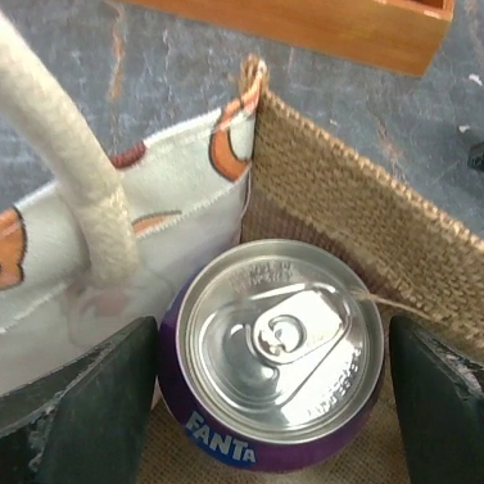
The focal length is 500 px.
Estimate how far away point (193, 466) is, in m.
0.21
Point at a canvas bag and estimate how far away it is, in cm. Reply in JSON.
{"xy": [10, 304], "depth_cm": 10.2}
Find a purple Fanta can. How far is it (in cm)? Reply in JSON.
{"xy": [270, 372], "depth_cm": 12.3}
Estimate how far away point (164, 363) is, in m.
0.13
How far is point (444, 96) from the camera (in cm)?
32.8
